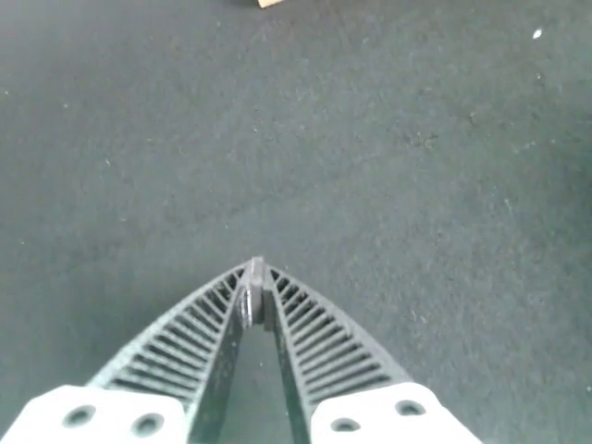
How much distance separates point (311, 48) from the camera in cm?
23.8

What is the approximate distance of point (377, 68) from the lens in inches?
8.62

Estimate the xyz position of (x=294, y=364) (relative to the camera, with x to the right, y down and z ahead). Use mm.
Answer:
(0, 30, 90)

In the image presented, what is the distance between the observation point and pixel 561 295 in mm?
152

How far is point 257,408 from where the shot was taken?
0.165m

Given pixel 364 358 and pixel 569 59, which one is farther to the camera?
pixel 569 59

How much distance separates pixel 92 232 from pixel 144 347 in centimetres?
15.8

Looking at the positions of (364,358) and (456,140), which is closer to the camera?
(364,358)

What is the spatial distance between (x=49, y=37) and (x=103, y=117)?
0.364ft

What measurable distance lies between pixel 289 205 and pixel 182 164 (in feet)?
0.232

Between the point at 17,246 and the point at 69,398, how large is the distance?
0.202 metres

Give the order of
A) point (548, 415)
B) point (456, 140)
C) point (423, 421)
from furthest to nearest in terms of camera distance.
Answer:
1. point (456, 140)
2. point (548, 415)
3. point (423, 421)

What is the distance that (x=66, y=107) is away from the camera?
276 mm

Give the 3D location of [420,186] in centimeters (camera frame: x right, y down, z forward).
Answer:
(5.5, -1.7, 18.4)

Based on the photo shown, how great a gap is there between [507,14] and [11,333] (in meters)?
0.298

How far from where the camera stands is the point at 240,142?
0.225m

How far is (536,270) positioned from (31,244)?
0.251m

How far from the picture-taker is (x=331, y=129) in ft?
0.692

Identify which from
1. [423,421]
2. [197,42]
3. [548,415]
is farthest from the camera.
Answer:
[197,42]

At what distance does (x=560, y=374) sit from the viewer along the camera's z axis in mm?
142

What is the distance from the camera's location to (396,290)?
0.553 feet

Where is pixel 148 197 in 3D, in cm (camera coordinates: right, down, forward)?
(-8.0, -1.5, 22.7)

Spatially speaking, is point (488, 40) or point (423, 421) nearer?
point (423, 421)
